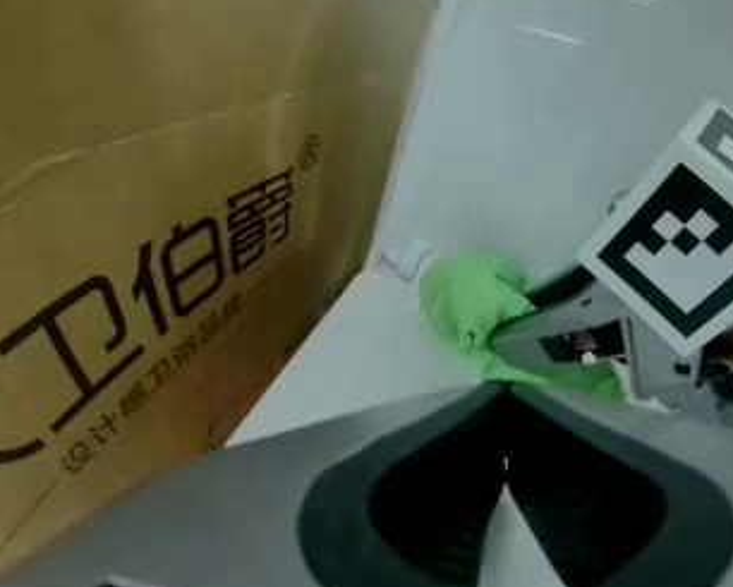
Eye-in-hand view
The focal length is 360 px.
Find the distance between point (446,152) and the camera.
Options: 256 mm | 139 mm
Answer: 256 mm
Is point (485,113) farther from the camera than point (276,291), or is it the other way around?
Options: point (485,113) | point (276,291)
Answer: point (276,291)
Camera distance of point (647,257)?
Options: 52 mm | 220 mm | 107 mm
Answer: 107 mm
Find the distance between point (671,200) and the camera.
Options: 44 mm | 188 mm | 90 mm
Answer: 90 mm
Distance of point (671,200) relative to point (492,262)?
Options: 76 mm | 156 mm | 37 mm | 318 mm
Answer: 156 mm
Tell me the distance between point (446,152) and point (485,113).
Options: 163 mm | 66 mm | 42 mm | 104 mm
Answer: 42 mm
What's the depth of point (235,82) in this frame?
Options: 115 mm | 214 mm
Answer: 214 mm
